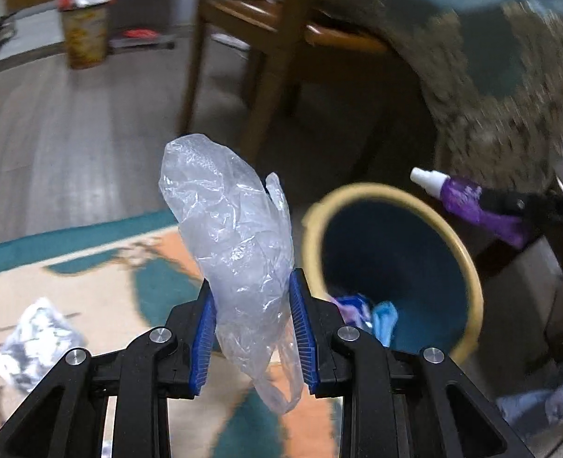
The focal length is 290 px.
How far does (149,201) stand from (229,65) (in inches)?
32.30

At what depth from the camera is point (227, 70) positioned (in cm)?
104.9

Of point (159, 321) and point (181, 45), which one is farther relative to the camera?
point (181, 45)

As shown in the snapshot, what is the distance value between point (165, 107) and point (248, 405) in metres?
0.86

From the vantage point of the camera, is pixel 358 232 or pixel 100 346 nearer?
pixel 100 346

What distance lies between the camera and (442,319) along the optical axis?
1.167ft

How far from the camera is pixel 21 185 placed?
1.629 ft

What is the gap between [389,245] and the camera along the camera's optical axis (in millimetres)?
437

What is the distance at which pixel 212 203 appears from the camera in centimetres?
10.2

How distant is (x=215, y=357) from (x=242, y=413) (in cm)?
5.7

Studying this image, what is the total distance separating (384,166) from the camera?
0.90 metres

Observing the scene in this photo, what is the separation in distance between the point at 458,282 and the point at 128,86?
110.6 cm

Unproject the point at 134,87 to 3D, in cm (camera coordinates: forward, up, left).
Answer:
(84.2, 50.7, 52.2)

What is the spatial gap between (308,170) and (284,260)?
69.4 centimetres

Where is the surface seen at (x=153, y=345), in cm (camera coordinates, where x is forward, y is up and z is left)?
(7.0, -3.3, 3.5)

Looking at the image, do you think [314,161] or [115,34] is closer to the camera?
[314,161]

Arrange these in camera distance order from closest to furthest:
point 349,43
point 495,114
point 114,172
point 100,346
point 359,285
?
1. point 100,346
2. point 495,114
3. point 349,43
4. point 359,285
5. point 114,172

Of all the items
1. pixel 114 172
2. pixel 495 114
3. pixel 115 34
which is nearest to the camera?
pixel 495 114

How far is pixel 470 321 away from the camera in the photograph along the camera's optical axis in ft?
0.95

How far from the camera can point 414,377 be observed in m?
0.07

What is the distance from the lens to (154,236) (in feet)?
0.93

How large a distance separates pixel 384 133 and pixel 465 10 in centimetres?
41.5

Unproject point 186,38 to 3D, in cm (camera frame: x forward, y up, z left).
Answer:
(121.4, 100.4, 48.7)
